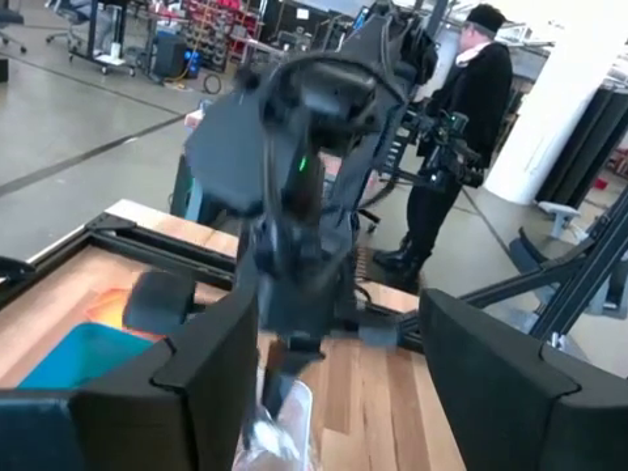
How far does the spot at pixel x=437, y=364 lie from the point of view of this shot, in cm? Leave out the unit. 9
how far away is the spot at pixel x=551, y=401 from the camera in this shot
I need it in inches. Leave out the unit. 2
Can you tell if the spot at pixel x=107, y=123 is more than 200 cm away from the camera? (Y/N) Y
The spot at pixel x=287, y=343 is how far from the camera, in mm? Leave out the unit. 288
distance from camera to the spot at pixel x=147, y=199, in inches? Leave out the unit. 107
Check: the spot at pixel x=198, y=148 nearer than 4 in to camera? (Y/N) N
